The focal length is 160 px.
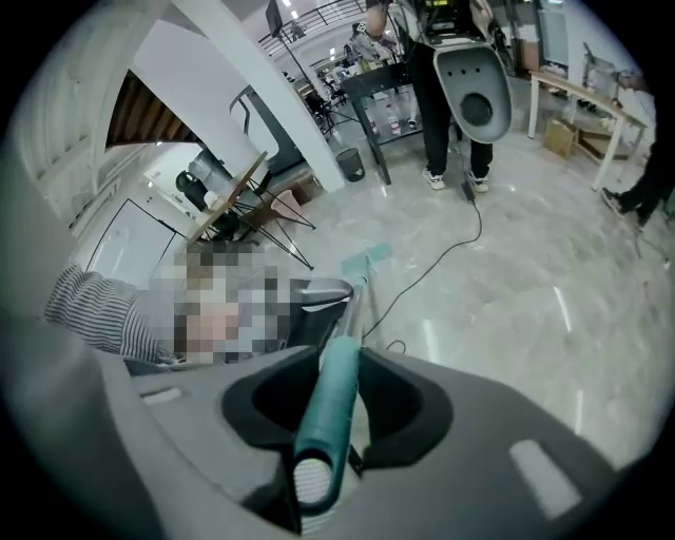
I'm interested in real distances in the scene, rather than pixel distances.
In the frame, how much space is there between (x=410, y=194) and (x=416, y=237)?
0.426 meters

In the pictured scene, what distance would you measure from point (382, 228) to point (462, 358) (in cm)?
90.2

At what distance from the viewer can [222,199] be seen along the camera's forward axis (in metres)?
0.699

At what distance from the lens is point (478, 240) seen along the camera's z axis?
0.732 meters

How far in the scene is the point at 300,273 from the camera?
4.084 feet

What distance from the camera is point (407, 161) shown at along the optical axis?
1309 millimetres

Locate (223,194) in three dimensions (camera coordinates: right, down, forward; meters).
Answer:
(-0.695, -0.446, 0.783)

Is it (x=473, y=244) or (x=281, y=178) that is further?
(x=281, y=178)

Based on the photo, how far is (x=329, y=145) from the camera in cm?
155.5

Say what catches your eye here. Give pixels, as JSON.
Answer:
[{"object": "teal grip", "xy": [331, 406]}, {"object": "person", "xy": [431, 114]}]

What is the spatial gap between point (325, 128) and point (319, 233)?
57.92 inches

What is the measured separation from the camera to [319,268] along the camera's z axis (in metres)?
1.178

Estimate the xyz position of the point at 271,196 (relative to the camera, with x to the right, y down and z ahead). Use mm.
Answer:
(-752, -808, 1619)

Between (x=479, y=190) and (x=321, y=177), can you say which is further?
(x=321, y=177)

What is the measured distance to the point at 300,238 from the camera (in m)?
1.461

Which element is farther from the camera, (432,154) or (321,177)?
(321,177)

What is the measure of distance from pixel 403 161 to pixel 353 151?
49.9 centimetres

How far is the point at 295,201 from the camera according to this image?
5.196 feet
